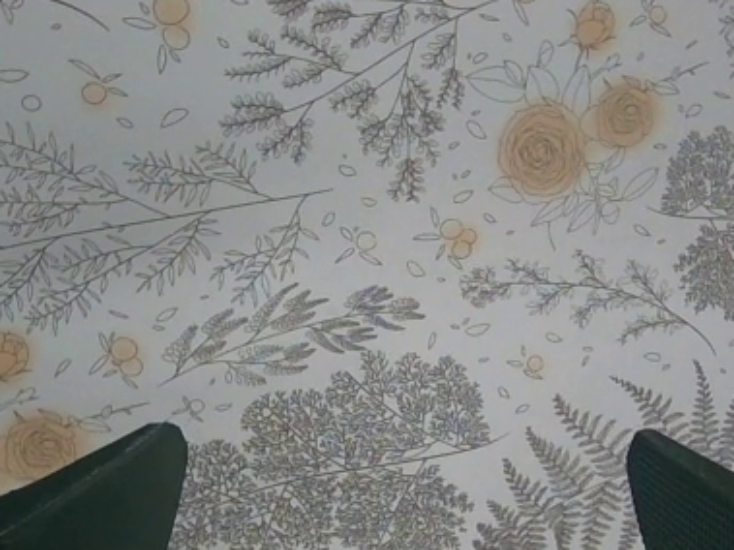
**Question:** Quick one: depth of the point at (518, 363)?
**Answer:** 13 in

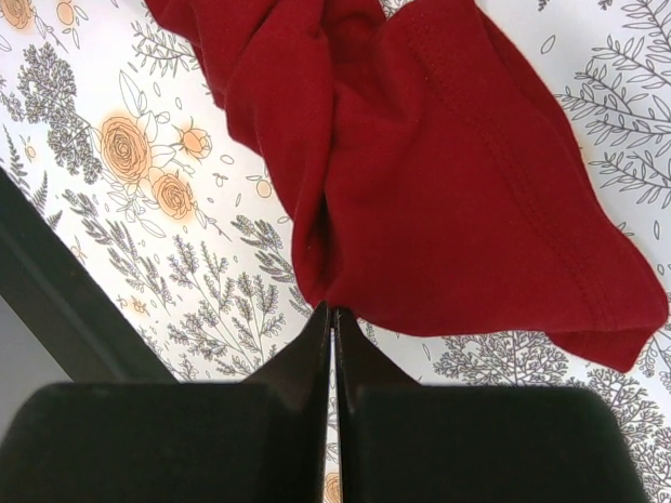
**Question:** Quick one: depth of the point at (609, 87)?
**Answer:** 6 in

